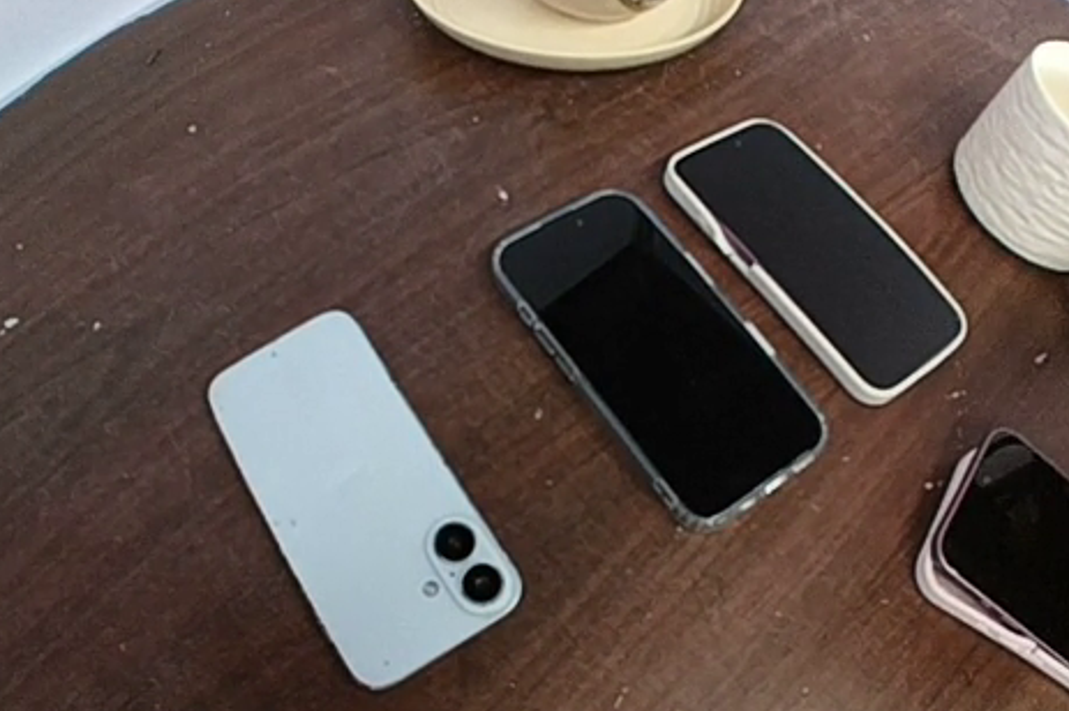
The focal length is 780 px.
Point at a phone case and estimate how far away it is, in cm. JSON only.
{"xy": [347, 474], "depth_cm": 28.3}
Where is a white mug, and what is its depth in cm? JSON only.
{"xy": [1065, 155], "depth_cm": 30.2}
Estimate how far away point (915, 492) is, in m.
0.309
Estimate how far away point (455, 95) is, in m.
0.370
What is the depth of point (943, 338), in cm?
32.6
